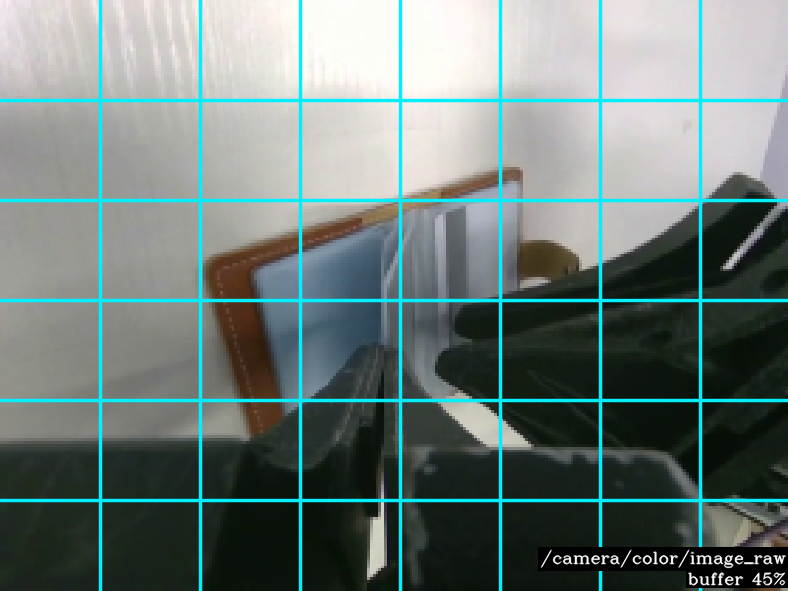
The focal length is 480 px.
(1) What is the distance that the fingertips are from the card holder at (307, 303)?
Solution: 1.4 inches
